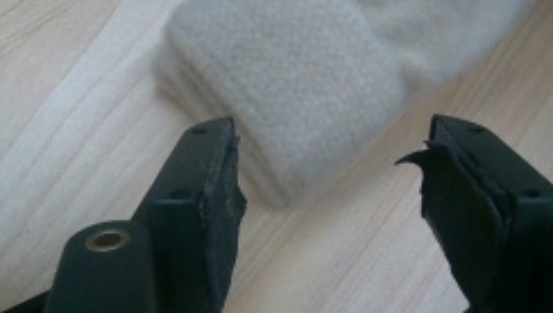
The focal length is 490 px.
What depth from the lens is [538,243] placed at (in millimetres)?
75

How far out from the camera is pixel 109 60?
0.636ft

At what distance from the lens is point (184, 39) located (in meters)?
0.160

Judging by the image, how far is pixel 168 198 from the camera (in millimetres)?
79

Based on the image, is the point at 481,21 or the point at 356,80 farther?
the point at 481,21

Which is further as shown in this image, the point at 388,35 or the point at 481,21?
the point at 481,21

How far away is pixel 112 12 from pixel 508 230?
176mm

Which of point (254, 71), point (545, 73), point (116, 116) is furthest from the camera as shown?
point (545, 73)

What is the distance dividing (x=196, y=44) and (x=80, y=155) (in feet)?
0.200

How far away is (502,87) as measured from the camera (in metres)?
0.217

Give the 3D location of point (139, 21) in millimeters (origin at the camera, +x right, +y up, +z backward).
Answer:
(-55, 54, -201)

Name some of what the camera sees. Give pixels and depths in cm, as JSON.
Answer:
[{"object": "folded cream cloth", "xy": [307, 64], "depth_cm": 15.9}]

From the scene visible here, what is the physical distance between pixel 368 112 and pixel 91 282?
0.117 m

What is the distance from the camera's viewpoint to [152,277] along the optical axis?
6.8 cm

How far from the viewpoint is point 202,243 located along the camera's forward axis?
0.080 m

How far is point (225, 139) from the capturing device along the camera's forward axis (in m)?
0.102

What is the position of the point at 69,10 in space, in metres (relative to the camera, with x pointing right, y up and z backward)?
(-0.081, 0.058, -0.198)

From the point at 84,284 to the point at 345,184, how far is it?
136mm
